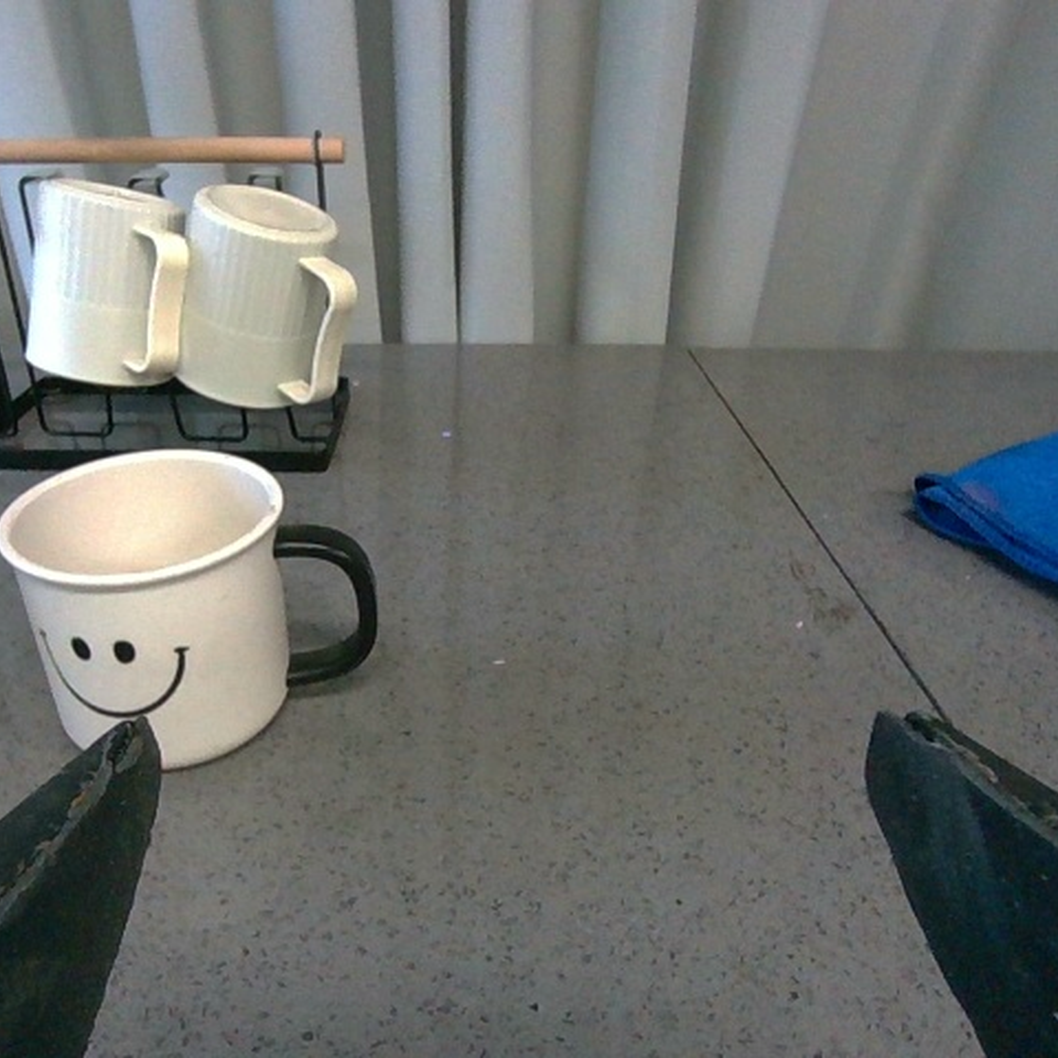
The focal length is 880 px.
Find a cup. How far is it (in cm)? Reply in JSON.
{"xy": [153, 602], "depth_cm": 26.3}
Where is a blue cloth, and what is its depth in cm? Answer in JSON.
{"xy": [1032, 514], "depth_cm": 41.7}
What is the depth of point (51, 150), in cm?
48.0
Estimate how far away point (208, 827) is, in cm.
28.5
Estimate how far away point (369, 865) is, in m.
0.272
